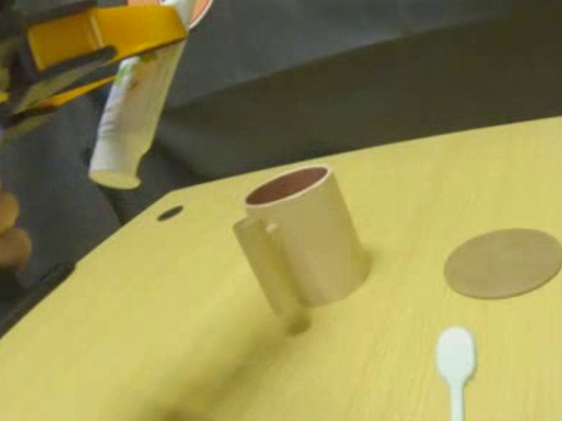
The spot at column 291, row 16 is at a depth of 0.74 m.
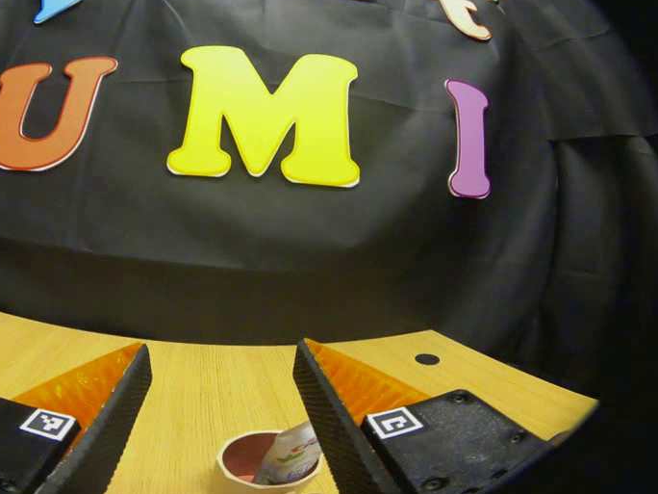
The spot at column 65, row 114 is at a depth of 0.34 m.
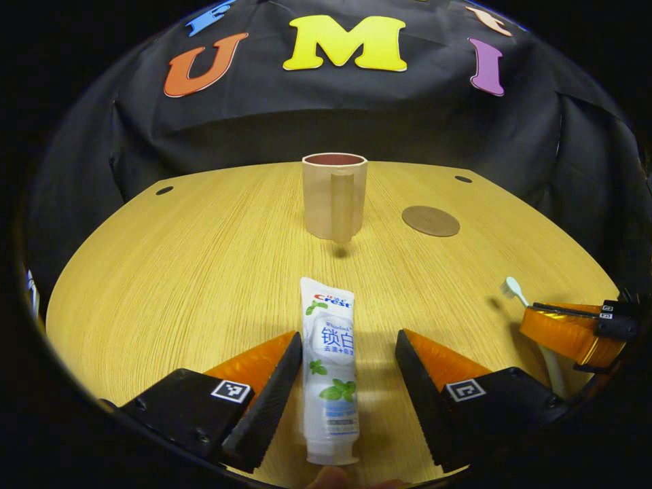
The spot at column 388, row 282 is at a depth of 0.19 m.
